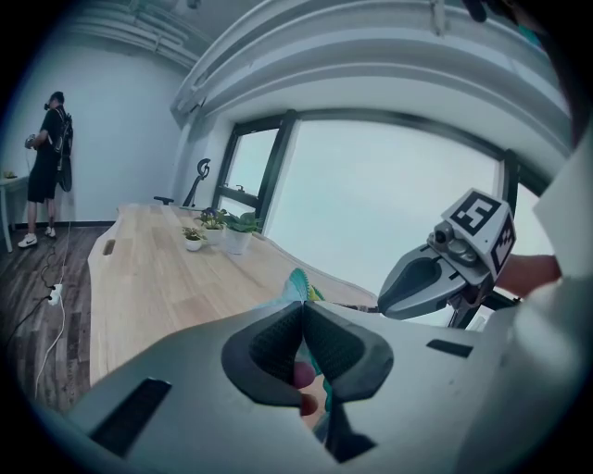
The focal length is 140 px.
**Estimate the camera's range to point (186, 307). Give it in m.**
Point (186, 307) sits about 0.222m away.

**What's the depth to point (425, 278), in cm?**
It's 14.9cm away.

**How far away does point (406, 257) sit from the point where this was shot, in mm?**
The depth is 179mm.

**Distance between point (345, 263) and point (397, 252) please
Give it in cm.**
Close to 34.6cm.

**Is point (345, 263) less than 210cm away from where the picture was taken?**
Yes

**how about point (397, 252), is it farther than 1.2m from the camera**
No

